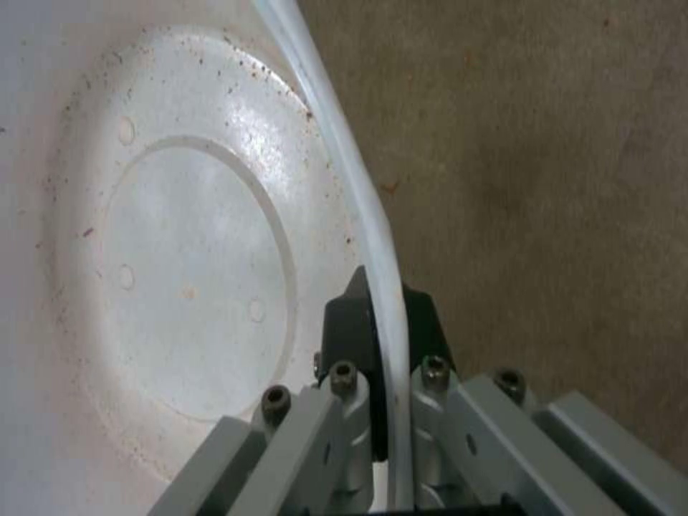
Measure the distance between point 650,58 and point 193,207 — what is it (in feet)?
2.17

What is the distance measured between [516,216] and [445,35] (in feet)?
0.91

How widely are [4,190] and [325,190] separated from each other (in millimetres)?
168

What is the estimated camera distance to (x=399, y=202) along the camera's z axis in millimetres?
725

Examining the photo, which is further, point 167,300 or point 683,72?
point 683,72

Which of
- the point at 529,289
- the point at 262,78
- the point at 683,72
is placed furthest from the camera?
the point at 529,289

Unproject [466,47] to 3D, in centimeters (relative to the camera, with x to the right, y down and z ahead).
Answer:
(21.4, -27.7, 60.0)

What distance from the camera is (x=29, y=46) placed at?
164 mm

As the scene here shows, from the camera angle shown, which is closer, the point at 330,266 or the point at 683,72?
the point at 330,266

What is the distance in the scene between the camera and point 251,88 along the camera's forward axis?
0.16 m

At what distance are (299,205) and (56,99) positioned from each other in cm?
13.3

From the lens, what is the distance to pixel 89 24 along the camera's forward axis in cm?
16.6

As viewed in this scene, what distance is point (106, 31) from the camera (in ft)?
0.55

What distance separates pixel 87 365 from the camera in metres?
0.20

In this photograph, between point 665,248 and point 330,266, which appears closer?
point 330,266

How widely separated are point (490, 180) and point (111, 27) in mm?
610

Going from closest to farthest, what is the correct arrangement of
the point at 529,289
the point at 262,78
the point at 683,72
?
the point at 262,78 < the point at 683,72 < the point at 529,289

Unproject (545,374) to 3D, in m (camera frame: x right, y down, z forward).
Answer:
(0.408, 0.173, 0.695)

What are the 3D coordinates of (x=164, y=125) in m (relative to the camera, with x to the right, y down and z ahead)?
(-0.092, -0.052, 0.178)

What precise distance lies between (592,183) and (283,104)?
24.12 inches

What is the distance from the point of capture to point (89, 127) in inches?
7.28

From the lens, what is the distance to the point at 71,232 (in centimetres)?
19.7

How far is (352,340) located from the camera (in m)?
0.11
